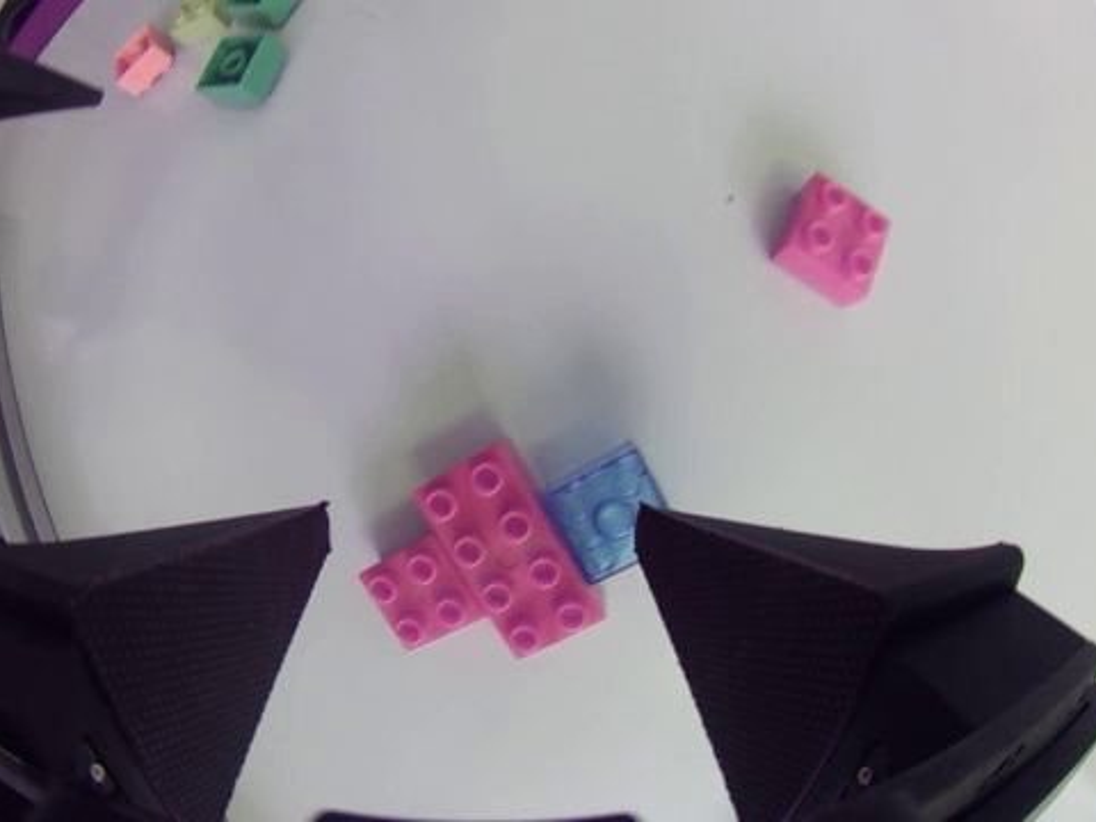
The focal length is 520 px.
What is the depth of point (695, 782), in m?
0.146
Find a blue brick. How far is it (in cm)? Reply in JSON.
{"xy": [606, 512], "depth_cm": 14.2}
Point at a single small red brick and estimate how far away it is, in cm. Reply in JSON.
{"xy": [829, 240], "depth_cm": 12.7}
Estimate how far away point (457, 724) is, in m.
0.166
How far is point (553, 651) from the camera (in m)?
0.161
